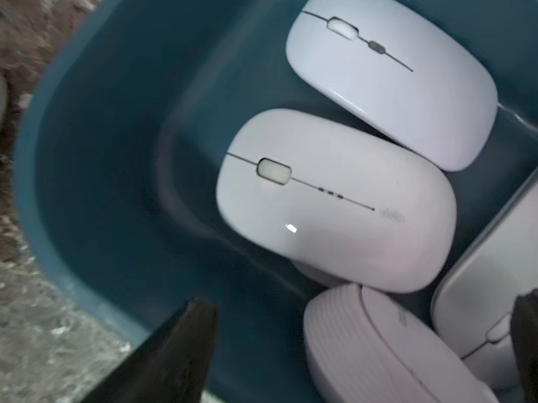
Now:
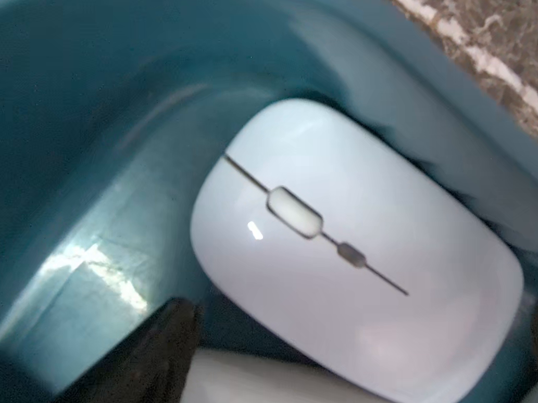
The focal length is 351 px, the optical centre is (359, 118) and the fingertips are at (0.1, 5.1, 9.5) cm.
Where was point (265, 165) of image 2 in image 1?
[325, 10]
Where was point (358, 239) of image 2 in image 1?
[380, 39]
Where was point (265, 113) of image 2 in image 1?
out of view
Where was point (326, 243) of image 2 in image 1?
[361, 41]
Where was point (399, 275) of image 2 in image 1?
[406, 60]
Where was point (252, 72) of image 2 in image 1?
out of view
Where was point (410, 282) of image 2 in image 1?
[413, 64]
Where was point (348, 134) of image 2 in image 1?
out of view
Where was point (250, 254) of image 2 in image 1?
[318, 51]
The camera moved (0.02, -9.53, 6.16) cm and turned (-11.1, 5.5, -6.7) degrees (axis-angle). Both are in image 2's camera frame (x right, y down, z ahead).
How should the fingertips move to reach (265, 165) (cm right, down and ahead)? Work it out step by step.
Match in image 1: (325, 10)
Lens distortion: small
With the camera's turn undone = (325, 10) rotated by (11.1, -5.5, 6.7) degrees = (305, -78)
Shift in y = -78 - 165 = -243 px
Pixels from centre = -78 - 118 = -196 px
Depth = (focal length × move down - pixels from centre × move ahead) / shift = (351 × (-9.53) - (-196) × 6.16) / (-243) = (-3345.03 - (-1207.36)) / (-243) = -2137.67 / (-243) = 8.8 cm
Right of the camera = (x - centre x) × depth / focal length = (265 - 359) × 8.8 / 351 = -2.4 cm
Down from the camera = (y - centre y) × depth / focal length = (165 - 118) × 8.8 / 351 = 1.2 cm
Offset = (right, down, depth) - fingertips = (-2.4, 1.2, 8.8) - (0.1, 5.1, 9.5) = (-2.5, -3.9, -0.7) cm
Would the fingertips close on that exact spot? no
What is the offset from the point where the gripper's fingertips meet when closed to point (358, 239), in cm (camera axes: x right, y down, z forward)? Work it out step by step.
Match in image 1: (380, 39)
Lens distortion: small
With the camera's turn undone = (380, 39) rotated by (11.1, -5.5, 6.7) degrees = (360, -35)
Shift in y = -35 - 239 = -274 px
Pixels from centre = -35 - 118 = -153 px
Depth = (focal length × move down - pixels from centre × move ahead) / shift = (351 × (-9.53) - (-153) × 6.16) / (-274) = (-3345.03 - (-942.48)) / (-274) = -2402.55 / (-274) = 8.8 cm
Right of the camera ≈ 0.0 cm
Down from the camera ≈ 2.8 cm
Offset = (right, down, depth) - fingertips = (0.0, 2.8, 8.8) - (0.1, 5.1, 9.5) = (-0.1, -2.3, -0.7) cm
Would the fingertips close on that exact spot? no
